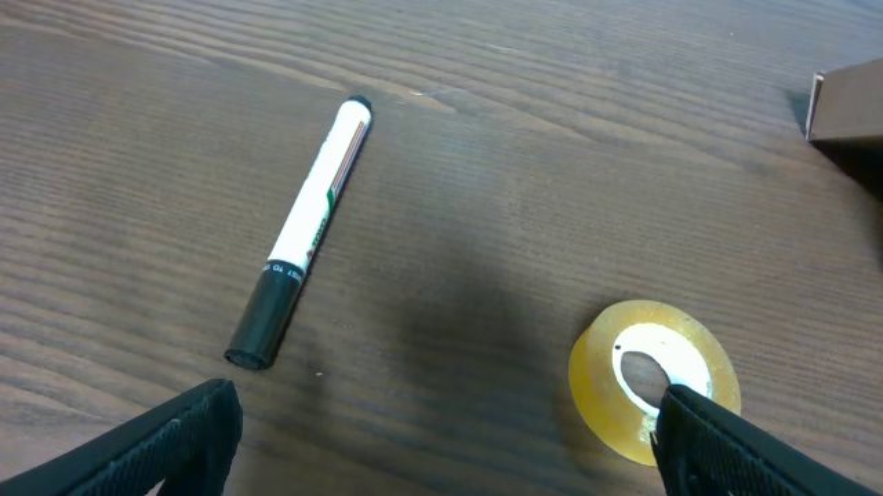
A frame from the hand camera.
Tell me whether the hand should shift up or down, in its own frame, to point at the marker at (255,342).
down
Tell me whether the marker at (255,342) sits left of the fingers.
yes
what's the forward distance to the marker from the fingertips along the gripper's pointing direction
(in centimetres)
5.5
